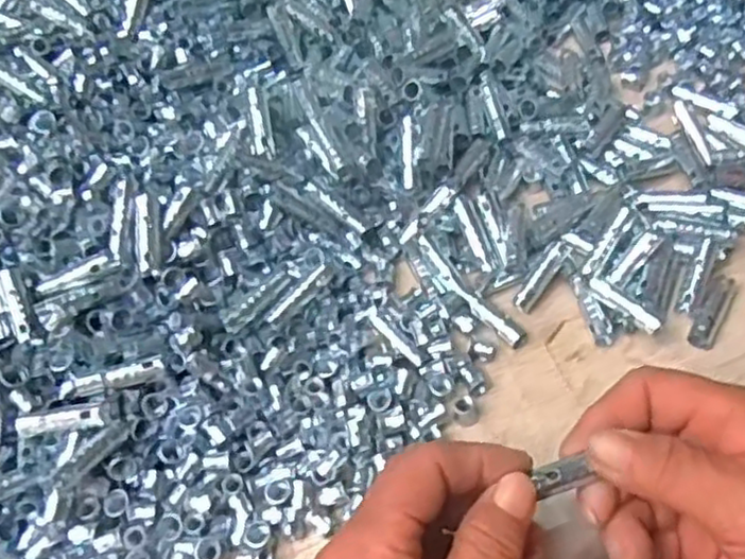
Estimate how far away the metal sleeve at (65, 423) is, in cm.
33.3
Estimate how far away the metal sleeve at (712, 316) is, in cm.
35.9
